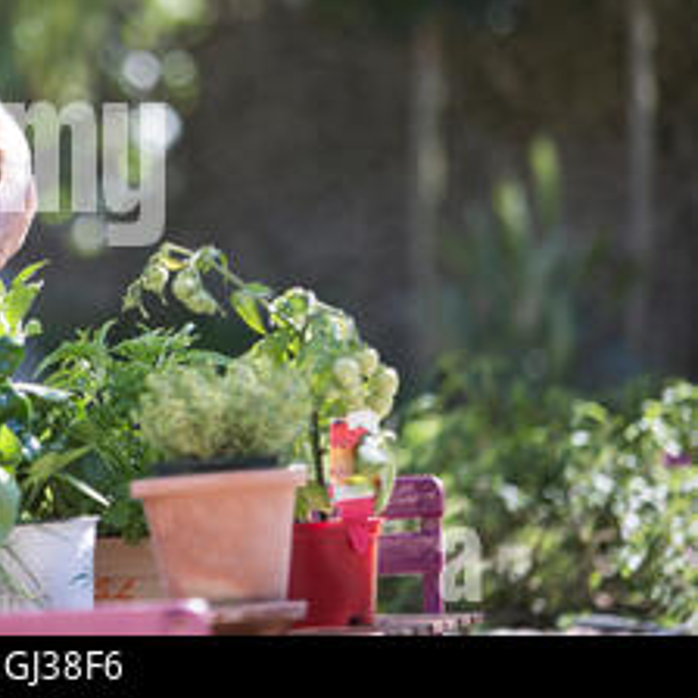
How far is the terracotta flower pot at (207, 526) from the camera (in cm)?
742.5
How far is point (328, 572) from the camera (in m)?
7.585
